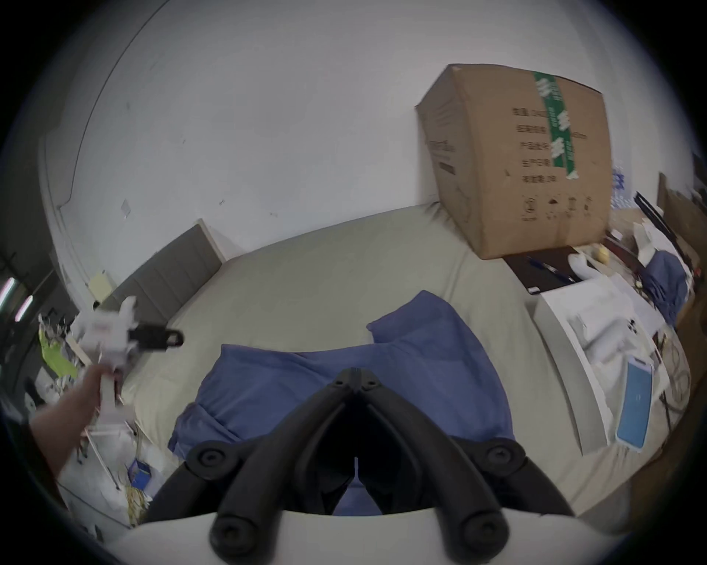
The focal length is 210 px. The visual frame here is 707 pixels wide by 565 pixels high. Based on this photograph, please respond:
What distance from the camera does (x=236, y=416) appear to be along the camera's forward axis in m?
0.32

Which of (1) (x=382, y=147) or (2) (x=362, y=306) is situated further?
(1) (x=382, y=147)

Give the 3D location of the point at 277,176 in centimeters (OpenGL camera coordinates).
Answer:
(-41.7, 59.2, -101.7)

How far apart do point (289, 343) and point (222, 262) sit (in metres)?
1.27

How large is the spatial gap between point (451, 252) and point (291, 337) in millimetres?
496

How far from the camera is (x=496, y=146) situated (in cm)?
32.7

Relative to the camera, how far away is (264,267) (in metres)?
0.94

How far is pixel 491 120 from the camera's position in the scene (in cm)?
29.3

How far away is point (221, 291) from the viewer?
0.91 m

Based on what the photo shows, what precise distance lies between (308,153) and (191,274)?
1026mm

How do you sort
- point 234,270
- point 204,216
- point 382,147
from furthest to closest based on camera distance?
point 204,216 > point 234,270 > point 382,147

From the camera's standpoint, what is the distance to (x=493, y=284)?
1.356ft

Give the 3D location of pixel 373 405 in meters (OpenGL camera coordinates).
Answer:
(0.008, -0.049, -0.074)

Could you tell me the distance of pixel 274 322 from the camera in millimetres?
553

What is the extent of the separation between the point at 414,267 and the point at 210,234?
4.754 feet

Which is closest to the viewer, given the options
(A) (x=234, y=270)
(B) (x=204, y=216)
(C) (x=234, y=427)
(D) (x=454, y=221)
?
(C) (x=234, y=427)

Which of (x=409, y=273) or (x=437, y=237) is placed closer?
(x=409, y=273)

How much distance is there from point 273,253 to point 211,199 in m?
0.66

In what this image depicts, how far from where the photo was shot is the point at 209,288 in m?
1.02

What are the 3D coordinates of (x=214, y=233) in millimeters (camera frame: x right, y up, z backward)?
(-1007, 362, -1281)

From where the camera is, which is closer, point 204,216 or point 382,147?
point 382,147

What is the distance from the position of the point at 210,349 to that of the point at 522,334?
2.645ft

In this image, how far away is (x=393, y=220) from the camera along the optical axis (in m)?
0.90
